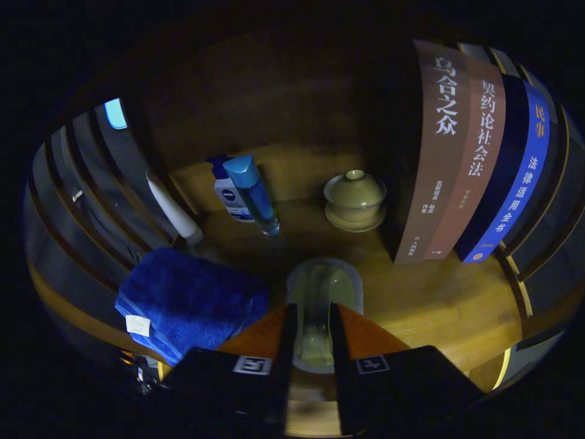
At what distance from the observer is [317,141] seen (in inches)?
10.22

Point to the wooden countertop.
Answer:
(438,305)

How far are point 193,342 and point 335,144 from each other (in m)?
0.321

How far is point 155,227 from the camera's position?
280mm

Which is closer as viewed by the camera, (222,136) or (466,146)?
(466,146)

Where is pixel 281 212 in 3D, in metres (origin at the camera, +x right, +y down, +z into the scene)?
(-0.019, -0.014, 0.336)

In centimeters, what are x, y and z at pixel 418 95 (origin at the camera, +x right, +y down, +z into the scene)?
(7.3, -9.0, 8.0)

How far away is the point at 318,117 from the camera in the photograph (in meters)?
0.231

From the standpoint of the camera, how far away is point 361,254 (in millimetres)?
236

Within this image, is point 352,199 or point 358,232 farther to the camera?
point 358,232

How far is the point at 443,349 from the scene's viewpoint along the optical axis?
11.2 centimetres

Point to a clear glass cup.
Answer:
(323, 305)

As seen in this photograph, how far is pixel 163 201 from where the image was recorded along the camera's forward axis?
0.257 meters

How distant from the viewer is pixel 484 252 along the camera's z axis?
0.151 meters

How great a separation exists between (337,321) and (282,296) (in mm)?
125

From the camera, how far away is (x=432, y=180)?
0.387 feet

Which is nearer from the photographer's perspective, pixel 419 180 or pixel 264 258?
pixel 419 180

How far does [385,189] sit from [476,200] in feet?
0.404

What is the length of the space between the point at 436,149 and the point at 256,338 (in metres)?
0.172
